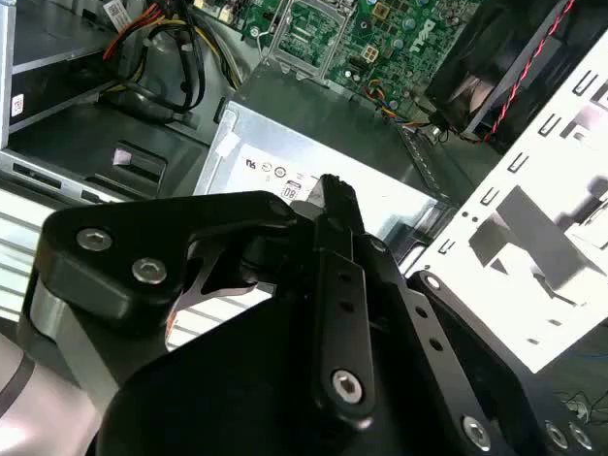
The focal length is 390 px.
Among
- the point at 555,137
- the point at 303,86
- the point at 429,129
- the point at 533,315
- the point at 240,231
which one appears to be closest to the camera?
the point at 240,231

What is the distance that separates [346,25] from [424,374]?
0.296m

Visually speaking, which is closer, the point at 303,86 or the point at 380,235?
the point at 380,235

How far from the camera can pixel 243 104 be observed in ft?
0.664

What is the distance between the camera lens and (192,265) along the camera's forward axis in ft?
0.316

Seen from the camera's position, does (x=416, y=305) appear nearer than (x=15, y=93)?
Yes

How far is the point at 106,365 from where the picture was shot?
0.066 m

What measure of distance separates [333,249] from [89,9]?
328 millimetres

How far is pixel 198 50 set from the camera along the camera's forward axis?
0.306 m

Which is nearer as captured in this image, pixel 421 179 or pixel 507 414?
pixel 507 414

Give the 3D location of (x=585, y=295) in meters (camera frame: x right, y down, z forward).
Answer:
(0.205, 0.049, 0.278)

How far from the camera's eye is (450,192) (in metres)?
0.244

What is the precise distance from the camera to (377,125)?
310mm

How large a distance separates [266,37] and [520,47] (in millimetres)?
189

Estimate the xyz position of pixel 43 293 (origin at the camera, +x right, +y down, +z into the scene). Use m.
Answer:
(-0.051, 0.013, 0.074)

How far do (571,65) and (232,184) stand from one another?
0.588 ft

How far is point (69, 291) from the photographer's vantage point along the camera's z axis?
0.071 metres

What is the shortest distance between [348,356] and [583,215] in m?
0.433

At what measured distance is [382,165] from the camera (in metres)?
0.230

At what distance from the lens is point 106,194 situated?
0.221 m

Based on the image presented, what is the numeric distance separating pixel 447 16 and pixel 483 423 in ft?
1.026

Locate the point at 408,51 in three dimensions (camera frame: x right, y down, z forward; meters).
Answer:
(0.086, -0.144, 0.311)

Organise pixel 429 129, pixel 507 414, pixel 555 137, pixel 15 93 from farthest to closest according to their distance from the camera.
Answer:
pixel 429 129 > pixel 15 93 > pixel 555 137 > pixel 507 414
